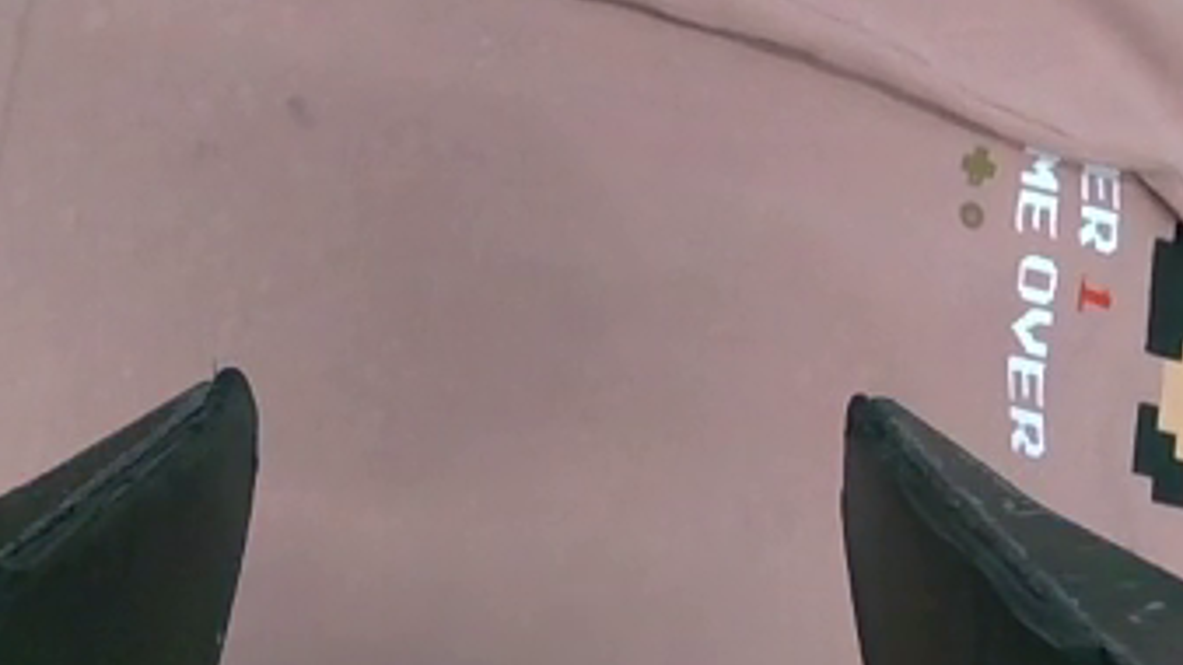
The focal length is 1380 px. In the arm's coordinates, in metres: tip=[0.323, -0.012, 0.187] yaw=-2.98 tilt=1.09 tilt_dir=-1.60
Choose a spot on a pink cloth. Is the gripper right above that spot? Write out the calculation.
Pink cloth: at (439, 12)
Where the gripper would land: (312, 456)
Gap right in the image ≈ 0.024 m
Gap up in the image ≈ 0.106 m
Image right, in the arm's axes = (cos(yaw), sin(yaw)) = (cos(-2.98), sin(-2.98)) = (-0.987, -0.161)
Image up, in the arm's axes = (-sin(yaw), cos(yaw)) = (0.161, -0.987)
Move = gap right · image right + gap up · image up = 0.024 · (-0.987, -0.161) + 0.106 · (0.161, -0.987) = (-0.007, -0.108) m
New position = tip + move = (0.323, -0.012) + (-0.007, -0.108) = (0.316, -0.120) m
Distance to move = √((-0.007)² + (-0.108)²) = 0.108 m
Lined up (within 0.02 m)? 0.108 ≥ 0.02, so no
